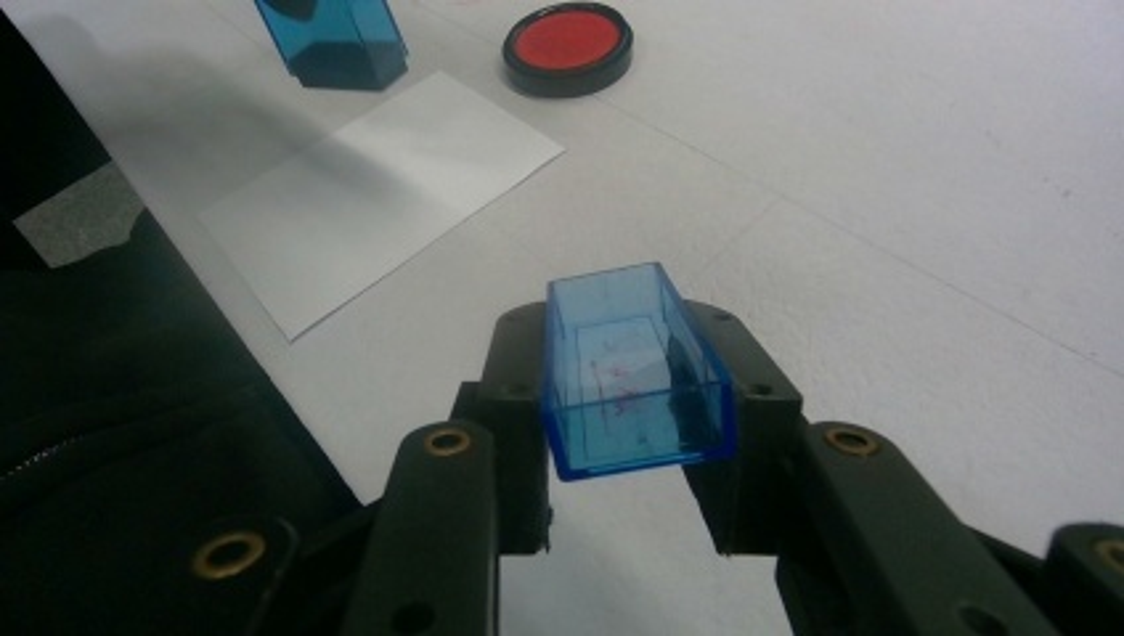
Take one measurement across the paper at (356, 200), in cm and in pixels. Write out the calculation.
Physical span ≈ 14.5 cm
Edges: (245, 278), (493, 106)
Apparent span = √((493 − 245)² + (278 − 106)²) = 302 px
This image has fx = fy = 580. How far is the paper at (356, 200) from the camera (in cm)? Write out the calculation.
Depth = focal length × physical span / apparent span = 580 × 14.5 / 302 = 27.8 cm
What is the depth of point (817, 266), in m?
0.22
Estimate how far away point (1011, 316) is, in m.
0.20
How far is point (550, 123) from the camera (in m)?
0.28
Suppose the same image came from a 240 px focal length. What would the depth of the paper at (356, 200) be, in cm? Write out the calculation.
Depth = focal length × physical span / apparent span = 240 × 14.5 / 302 = 11.5 cm
